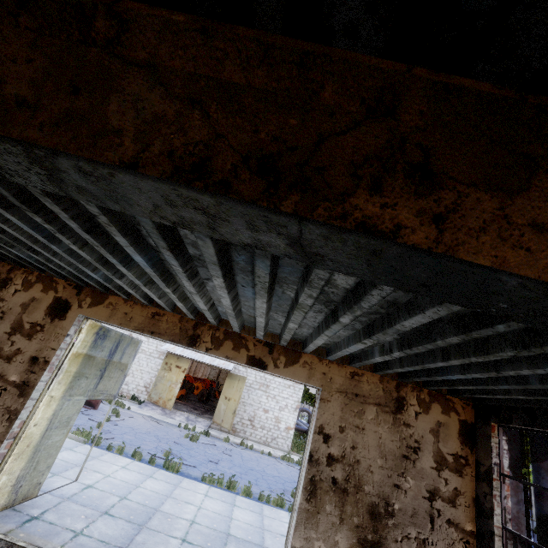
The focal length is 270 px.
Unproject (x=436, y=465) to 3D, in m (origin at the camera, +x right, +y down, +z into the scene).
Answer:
(3.16, 3.72, 5.33)

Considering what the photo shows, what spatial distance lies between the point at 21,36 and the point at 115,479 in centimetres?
1106

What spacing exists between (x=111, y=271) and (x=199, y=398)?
3246cm

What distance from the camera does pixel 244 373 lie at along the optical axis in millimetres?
23406

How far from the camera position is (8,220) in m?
3.68

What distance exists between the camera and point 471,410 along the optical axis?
575 cm

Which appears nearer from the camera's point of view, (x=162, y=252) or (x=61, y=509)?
(x=162, y=252)

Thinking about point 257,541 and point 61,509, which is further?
point 257,541

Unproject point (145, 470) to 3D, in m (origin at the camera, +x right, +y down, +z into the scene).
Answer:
(-4.56, 6.96, 9.70)

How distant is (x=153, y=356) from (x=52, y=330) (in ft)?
63.6

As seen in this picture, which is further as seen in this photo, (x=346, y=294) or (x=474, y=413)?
(x=474, y=413)

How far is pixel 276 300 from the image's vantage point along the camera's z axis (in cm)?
385

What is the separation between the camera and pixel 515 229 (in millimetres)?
710

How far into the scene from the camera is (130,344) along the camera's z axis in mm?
8227

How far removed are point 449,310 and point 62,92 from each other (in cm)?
265

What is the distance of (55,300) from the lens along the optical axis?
6.17 meters

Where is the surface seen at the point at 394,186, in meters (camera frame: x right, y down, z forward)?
(0.32, -0.23, 0.73)

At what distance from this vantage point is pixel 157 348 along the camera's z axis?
2384 cm

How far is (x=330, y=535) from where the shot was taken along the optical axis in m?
4.83

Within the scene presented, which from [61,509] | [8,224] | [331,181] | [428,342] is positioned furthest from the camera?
[61,509]

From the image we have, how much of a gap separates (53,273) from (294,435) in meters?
31.3

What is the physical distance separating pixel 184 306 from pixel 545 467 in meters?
9.90

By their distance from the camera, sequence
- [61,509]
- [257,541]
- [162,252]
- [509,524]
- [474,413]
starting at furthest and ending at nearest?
[257,541] > [61,509] > [474,413] > [509,524] > [162,252]
